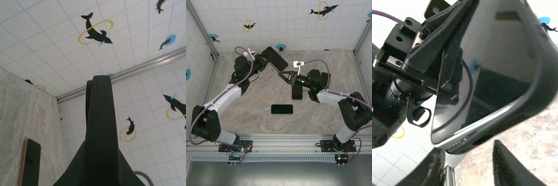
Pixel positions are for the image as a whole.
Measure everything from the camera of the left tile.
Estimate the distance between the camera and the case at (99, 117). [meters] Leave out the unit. 0.075
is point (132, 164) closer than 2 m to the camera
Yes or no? yes
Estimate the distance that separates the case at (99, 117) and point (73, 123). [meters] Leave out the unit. 0.802
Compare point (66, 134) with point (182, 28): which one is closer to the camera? point (182, 28)
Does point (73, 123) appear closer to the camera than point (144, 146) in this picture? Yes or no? no
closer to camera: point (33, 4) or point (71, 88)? point (33, 4)
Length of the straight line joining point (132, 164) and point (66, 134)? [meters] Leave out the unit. 0.360
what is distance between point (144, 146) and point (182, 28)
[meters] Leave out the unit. 0.524
